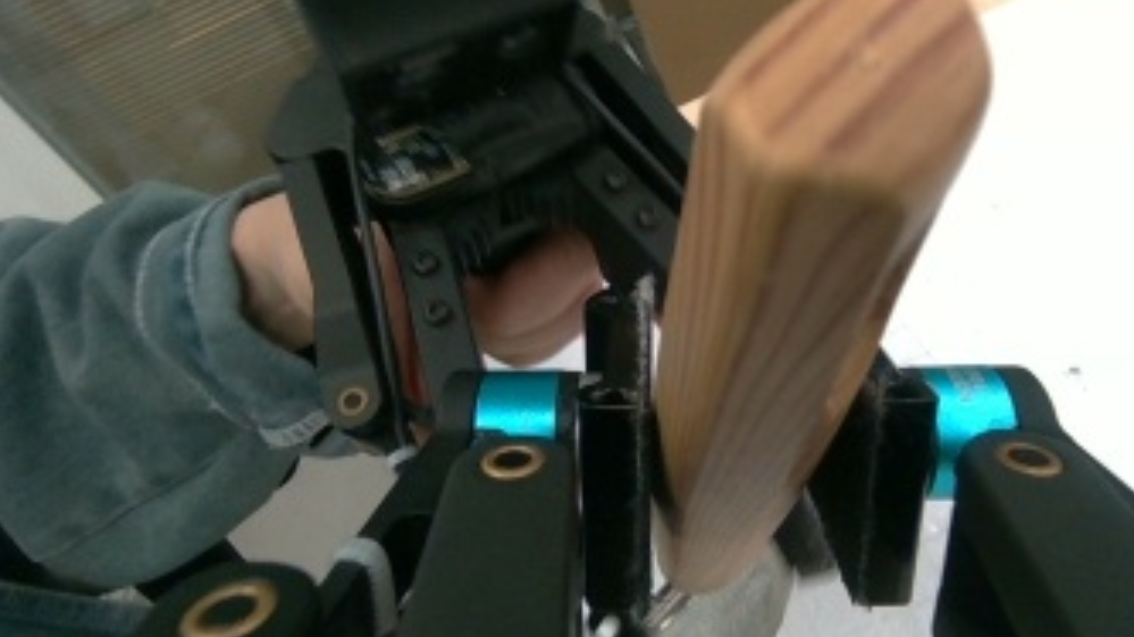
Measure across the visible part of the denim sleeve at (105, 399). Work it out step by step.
True span ≈ 14.8 cm
Endpoints: (59, 225), (152, 574)
Span in pixels = sqrt((152 - 59)^2 + (574 - 225)^2) = 361 px
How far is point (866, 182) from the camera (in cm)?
5.0
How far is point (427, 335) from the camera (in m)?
0.14
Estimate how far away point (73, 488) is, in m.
0.29
